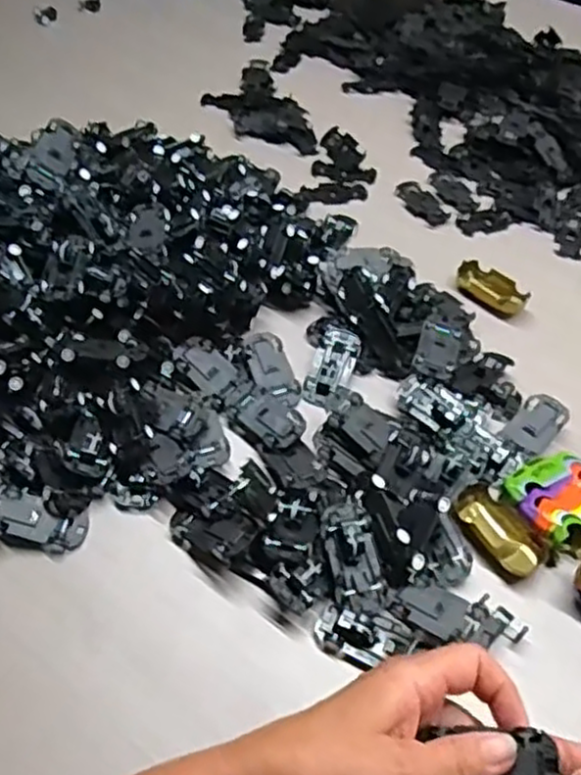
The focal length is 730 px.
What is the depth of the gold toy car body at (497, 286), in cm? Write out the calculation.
Edges: (457, 269), (524, 309)
Real span: about 6.7 cm
Span in pixels = sqrt((524 - 457)^2 + (309 - 269)^2) = 78 px
Distance = focal length * real span / span in pixels = 730 * 6.7 / 78 = 62.7 cm
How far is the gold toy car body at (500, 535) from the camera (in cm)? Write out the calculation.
Edges: (462, 493), (533, 573)
Real span: about 6.9 cm
Span in pixels = sqrt((533 - 462)^2 + (573 - 493)^2) = 107 px
Distance = focal length * real span / span in pixels = 730 * 6.9 / 107 = 47.1 cm
